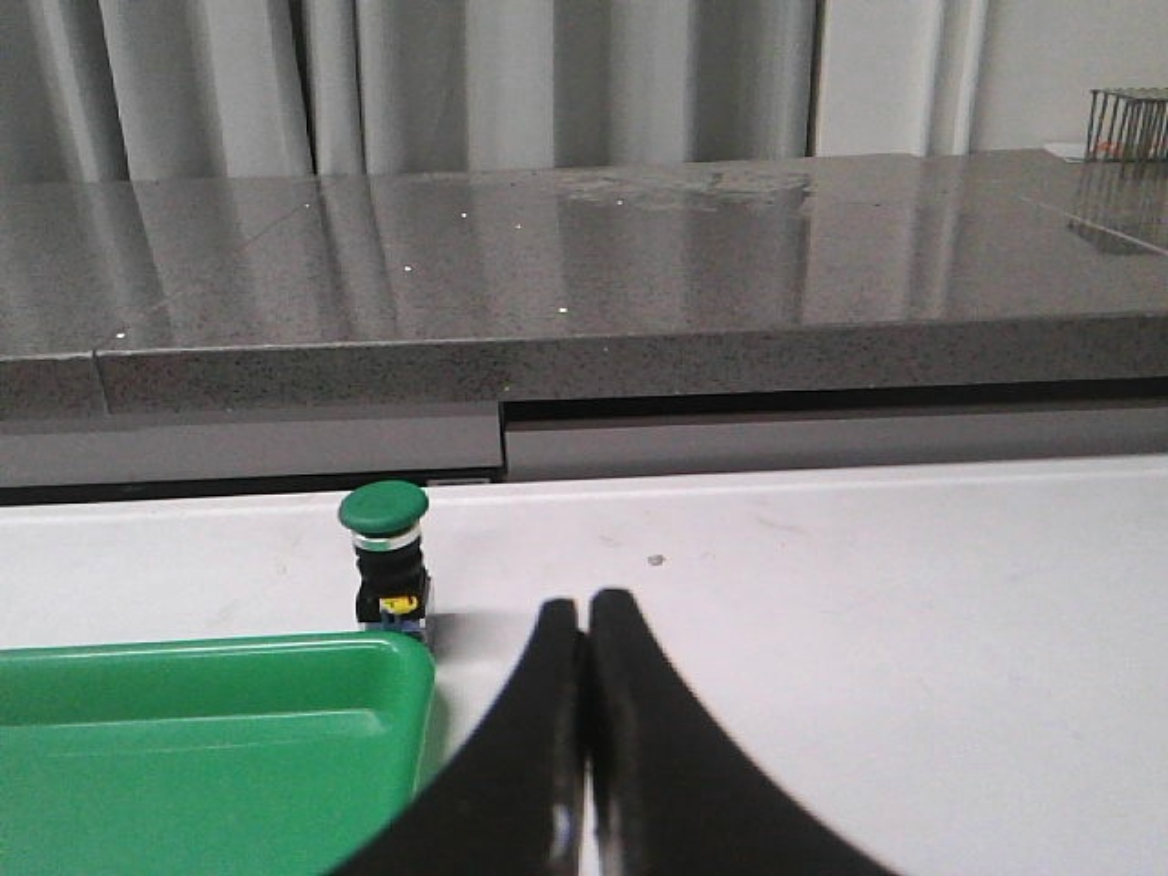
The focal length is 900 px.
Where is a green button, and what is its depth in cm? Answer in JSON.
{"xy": [387, 506], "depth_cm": 38.3}
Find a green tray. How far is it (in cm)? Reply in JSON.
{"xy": [229, 756], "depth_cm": 36.1}
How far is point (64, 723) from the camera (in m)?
0.378
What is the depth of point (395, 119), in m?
1.078
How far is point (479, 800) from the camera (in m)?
0.070
